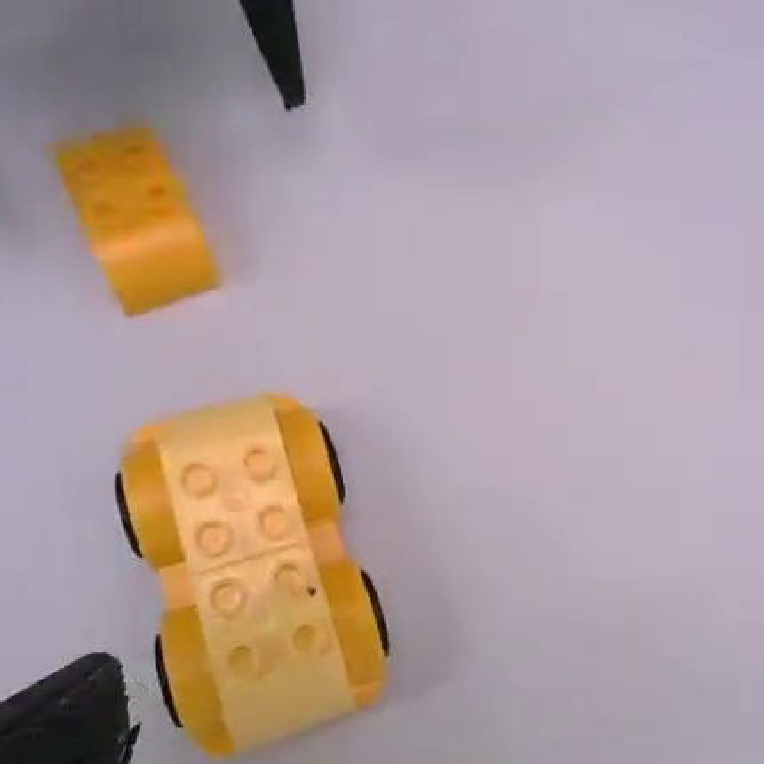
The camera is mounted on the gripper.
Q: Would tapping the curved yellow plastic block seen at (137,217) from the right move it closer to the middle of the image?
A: no
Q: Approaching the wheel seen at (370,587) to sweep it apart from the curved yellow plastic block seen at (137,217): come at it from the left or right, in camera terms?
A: left
